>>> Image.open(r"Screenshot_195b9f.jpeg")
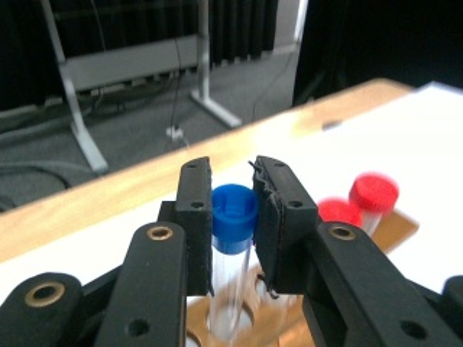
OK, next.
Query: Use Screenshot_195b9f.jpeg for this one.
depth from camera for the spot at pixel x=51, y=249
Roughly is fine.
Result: 0.28 metres or so.
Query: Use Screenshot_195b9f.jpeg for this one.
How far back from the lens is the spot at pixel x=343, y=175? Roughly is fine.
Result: Somewhere near 0.39 metres.
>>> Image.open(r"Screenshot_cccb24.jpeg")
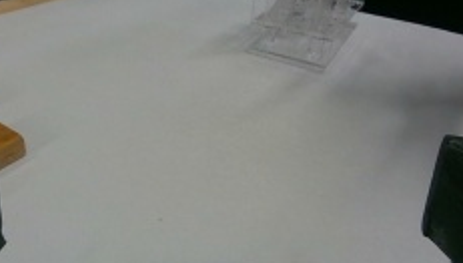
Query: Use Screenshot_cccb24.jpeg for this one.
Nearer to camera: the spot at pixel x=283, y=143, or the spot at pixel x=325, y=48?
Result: The spot at pixel x=283, y=143, I think.
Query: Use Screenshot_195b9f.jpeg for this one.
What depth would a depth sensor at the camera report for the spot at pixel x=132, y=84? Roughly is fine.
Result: Looks like 2.12 metres.
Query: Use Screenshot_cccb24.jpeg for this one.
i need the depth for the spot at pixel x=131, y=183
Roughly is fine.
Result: Estimated at 0.25 metres.
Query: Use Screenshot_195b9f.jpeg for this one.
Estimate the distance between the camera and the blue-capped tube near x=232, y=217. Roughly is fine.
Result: Close to 0.09 metres.
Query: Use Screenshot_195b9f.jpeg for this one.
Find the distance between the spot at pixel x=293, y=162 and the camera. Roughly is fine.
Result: Its depth is about 0.40 metres.
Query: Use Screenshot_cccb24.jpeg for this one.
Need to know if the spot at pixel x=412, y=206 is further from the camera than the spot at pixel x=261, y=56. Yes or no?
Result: no
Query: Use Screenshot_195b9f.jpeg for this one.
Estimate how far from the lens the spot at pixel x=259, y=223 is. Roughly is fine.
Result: It's 0.09 metres away.
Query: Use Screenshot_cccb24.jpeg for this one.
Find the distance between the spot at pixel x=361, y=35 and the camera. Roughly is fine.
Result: Estimated at 0.53 metres.
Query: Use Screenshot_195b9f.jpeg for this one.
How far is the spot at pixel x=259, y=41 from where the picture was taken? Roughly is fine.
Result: The depth is 2.52 metres.
